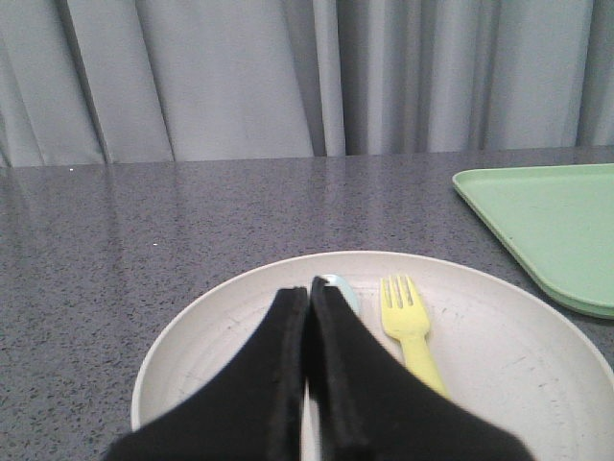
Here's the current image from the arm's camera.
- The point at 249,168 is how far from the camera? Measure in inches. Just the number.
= 23.9
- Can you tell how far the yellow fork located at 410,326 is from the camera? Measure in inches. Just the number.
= 10.2
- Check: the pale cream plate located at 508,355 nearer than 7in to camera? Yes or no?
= No
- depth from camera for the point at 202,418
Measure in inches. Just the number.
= 2.5
